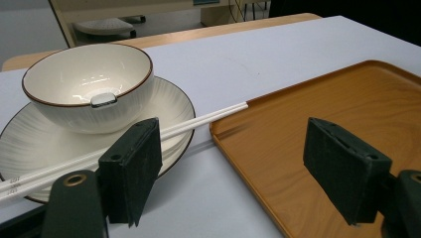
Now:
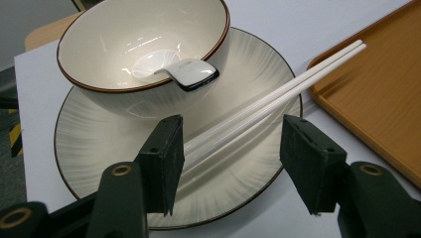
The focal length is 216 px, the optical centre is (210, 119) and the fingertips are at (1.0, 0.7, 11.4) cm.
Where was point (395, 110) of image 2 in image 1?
[265, 153]
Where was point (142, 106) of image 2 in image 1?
[83, 121]
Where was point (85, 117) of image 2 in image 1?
[33, 126]
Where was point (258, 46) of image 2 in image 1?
[180, 96]
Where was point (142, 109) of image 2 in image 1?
[82, 123]
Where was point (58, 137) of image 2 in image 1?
[3, 136]
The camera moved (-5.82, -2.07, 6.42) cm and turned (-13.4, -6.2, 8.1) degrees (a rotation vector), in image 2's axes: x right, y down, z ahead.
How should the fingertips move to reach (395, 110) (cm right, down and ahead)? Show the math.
Same point in image 1: (265, 153)
Lens distortion: small
Without the rotation = (265, 153) rotated by (13.4, 6.2, -8.1) degrees = (291, 93)
Parallax in x = 291 - 395 = -104 px
Pixels from centre = 291 - 210 = 81 px
Depth = (focal length × move right - pixels from centre × move ahead) / parallax = (216 × (-5.82) - 81 × 6.42) / (-104) = (-1257.12 - 520.02) / (-104) = -1777.14 / (-104) = 17.1 cm
Right of the camera ≈ 14.8 cm
Down from the camera ≈ -0.7 cm
Offset = (right, down, depth) - fingertips = (14.8, -0.7, 17.1) - (1.0, 0.7, 11.4) = (13.8, -1.4, 5.7) cm
If I closed now, would that point be between the fingertips? no
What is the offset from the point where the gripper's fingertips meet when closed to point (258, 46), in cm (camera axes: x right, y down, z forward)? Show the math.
Same point in image 1: (180, 96)
Lens distortion: small
Without the rotation = (180, 96) rotated by (13.4, 6.2, -8.1) degrees = (196, 46)
Parallax in x = 196 - 258 = -62 px
Pixels from centre = 196 - 210 = -14 px
Depth = (focal length × move right - pixels from centre × move ahead) / parallax = (216 × (-5.82) - (-14) × 6.42) / (-62) = (-1257.12 - (-89.88)) / (-62) = -1167.24 / (-62) = 18.8 cm
Right of the camera = (x - centre x) × depth / focal length = (258 - 210) × 18.8 / 216 = 4.2 cm
Down from the camera = (y - centre y) × depth / focal length = (46 - 119) × 18.8 / 216 = -6.4 cm
Offset = (right, down, depth) - fingertips = (4.2, -6.4, 18.8) - (1.0, 0.7, 11.4) = (3.2, -7.1, 7.4) cm
If I closed now, would that point be between the fingertips? no
